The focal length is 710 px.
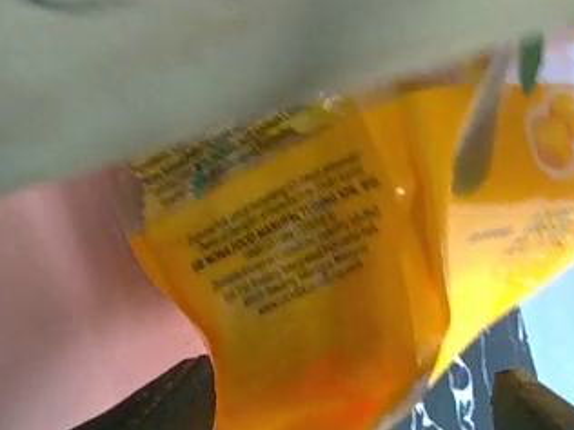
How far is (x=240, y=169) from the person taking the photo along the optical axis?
0.474 feet

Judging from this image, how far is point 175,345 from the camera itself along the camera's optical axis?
0.589 feet

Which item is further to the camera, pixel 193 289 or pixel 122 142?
pixel 193 289

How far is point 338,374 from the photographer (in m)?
0.14

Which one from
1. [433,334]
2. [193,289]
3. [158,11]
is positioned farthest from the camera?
[193,289]

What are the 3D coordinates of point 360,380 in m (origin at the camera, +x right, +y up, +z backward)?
(0.014, -0.032, -0.136)

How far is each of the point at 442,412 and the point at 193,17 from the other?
31.7cm

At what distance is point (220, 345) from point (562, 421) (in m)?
0.07

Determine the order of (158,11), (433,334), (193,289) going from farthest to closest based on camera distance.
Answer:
1. (193,289)
2. (433,334)
3. (158,11)

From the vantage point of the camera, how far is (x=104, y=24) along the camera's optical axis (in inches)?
2.74

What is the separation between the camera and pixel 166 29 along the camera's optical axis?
0.07 metres

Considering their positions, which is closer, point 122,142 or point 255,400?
point 122,142

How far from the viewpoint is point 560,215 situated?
0.18 m

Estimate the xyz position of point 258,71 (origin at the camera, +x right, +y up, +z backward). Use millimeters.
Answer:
(-2, 13, -68)

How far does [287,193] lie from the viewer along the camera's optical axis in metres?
0.14

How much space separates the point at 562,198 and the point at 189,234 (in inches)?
3.75

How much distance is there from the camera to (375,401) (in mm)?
136

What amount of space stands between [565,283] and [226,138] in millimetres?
407

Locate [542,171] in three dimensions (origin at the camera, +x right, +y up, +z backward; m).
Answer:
(0.064, 0.011, -0.173)

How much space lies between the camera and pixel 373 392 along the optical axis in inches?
5.34
